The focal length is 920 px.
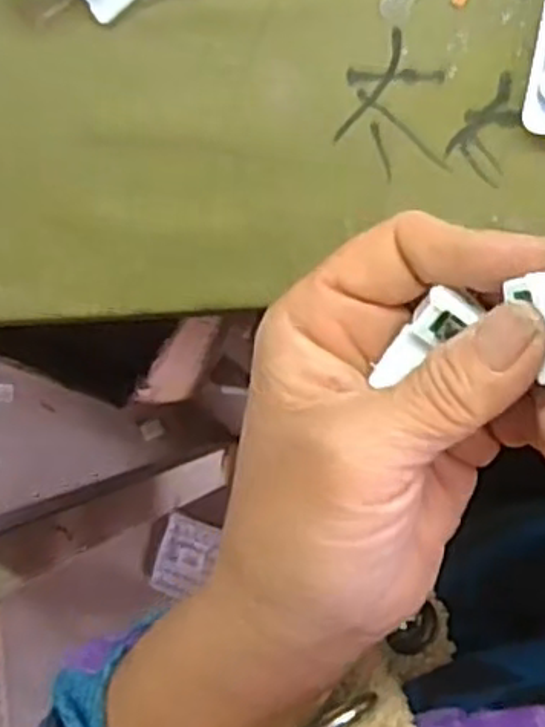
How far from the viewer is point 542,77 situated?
0.885 feet

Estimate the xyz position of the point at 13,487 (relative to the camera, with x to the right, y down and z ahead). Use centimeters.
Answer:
(-31.0, 15.0, 119.4)

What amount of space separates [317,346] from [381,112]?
9.6 centimetres

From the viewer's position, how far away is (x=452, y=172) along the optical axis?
11.20 inches

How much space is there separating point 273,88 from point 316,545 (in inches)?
6.07

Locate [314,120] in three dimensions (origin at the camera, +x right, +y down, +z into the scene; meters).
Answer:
(0.014, -0.078, 0.293)

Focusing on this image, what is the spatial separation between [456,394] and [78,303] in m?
0.153

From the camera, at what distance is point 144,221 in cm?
30.9

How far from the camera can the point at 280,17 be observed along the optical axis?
295mm

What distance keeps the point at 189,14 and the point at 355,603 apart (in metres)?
0.193

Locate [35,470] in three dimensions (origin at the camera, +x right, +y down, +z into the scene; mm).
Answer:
(-285, 131, 1203)

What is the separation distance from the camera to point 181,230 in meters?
0.305

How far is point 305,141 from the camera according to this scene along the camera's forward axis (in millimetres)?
293

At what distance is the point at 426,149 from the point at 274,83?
2.12 inches

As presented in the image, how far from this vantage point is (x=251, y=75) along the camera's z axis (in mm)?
298

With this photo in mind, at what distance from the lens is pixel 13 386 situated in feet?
3.834

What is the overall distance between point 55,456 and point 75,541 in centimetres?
51.3

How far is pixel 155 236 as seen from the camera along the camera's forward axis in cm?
30.8
